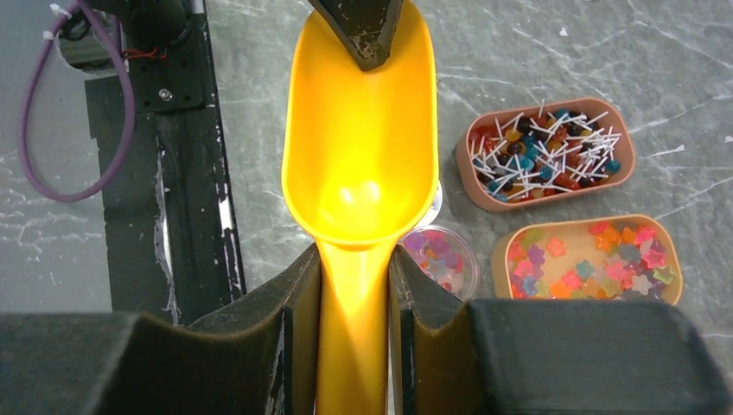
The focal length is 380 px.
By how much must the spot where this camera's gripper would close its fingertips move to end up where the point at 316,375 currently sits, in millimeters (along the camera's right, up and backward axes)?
(-12, -35, 30)

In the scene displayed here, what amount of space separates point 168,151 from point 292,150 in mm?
300

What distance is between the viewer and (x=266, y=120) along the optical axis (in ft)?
1.33

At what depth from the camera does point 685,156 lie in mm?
464

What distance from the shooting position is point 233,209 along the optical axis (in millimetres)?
383

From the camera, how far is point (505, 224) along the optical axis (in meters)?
0.41

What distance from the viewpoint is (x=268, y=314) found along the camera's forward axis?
7.9cm

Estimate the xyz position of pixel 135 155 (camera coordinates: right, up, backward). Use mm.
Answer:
(-240, 51, -376)

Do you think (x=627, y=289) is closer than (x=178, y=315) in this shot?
No

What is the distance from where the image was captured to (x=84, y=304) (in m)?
0.34

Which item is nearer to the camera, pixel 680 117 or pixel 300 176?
pixel 300 176

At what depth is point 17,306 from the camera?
33.6cm

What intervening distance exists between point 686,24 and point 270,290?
67.2cm

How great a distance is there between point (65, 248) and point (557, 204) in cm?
51.0

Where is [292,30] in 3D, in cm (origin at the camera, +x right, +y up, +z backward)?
(-9.4, 20.3, -43.4)

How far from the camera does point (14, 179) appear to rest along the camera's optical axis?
1.178 ft

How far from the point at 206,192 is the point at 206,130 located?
0.07 m

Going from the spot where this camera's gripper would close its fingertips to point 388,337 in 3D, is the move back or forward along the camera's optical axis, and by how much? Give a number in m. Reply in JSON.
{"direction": "back", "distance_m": 0.024}

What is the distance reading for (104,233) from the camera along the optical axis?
0.36 metres

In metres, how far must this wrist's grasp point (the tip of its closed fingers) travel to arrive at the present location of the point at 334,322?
0.04

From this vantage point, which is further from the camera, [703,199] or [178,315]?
[703,199]

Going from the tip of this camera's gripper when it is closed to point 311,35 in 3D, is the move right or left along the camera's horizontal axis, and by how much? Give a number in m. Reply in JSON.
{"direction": "left", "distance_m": 0.021}

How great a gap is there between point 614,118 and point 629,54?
0.14 meters

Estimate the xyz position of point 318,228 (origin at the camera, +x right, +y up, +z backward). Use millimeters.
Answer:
(-20, -8, -135)

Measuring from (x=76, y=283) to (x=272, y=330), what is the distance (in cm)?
37.9

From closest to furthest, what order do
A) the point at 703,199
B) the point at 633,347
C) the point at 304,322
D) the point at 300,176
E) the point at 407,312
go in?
the point at 633,347
the point at 407,312
the point at 304,322
the point at 300,176
the point at 703,199

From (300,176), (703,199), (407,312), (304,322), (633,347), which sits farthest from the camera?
(703,199)
